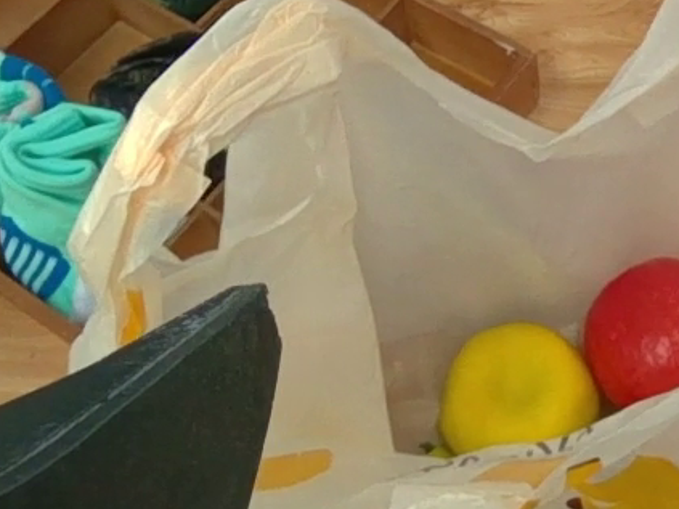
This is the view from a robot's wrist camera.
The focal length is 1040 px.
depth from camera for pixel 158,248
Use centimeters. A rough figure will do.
Close to 23 cm.
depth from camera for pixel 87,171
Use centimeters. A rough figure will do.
Close to 52 cm.
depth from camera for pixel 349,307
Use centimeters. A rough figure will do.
Close to 32 cm.
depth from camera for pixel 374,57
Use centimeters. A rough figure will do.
Close to 26 cm.
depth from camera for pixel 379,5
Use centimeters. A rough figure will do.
Close to 62 cm.
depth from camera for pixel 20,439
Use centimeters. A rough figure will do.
Close to 10 cm.
